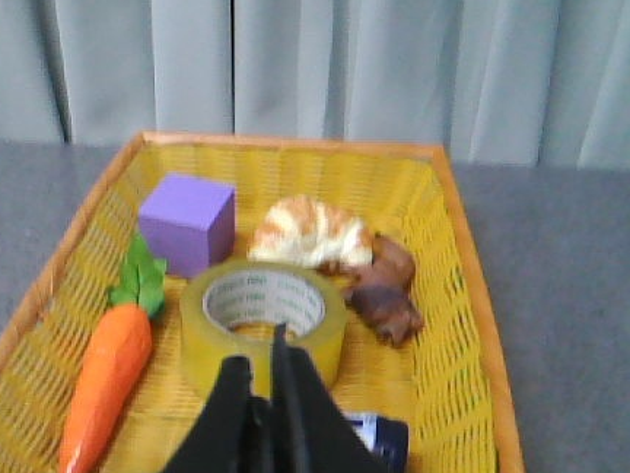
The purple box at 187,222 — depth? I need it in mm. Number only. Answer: 530
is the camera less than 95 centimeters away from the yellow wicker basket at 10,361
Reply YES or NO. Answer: YES
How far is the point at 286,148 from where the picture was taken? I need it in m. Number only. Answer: 0.639
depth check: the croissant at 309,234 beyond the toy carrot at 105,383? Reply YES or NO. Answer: YES
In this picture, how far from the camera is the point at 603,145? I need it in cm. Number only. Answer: 79.1
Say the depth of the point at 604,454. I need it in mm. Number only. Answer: 465
